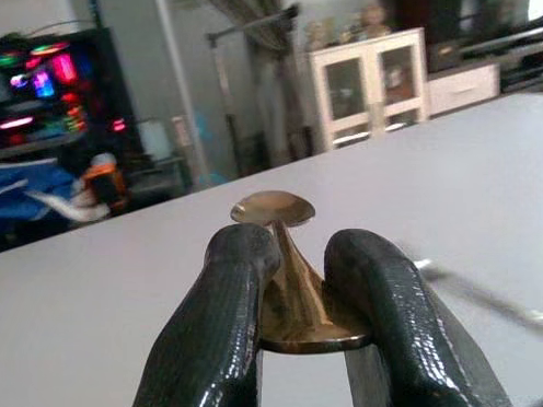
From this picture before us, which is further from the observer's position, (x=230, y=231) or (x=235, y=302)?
(x=230, y=231)

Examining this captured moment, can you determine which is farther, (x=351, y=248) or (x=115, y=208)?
(x=115, y=208)

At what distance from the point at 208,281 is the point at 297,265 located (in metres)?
0.033

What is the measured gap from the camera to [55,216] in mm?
871

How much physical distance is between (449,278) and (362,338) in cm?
38.1

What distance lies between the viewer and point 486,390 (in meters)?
0.060

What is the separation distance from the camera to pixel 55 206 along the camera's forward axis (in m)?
0.866

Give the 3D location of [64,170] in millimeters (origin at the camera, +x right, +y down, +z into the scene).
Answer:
(-472, -76, 1006)

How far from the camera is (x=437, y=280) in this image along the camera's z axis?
41.9cm

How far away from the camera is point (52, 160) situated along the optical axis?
0.936 metres

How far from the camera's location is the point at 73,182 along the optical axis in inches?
38.92

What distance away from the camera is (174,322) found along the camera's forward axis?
0.220ft

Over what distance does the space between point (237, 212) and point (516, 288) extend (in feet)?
1.063

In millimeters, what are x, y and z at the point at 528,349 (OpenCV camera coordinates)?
(180, 103, 314)

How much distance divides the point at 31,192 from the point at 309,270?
89.5 centimetres

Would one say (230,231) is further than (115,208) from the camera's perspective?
No

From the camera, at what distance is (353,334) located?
7.2cm
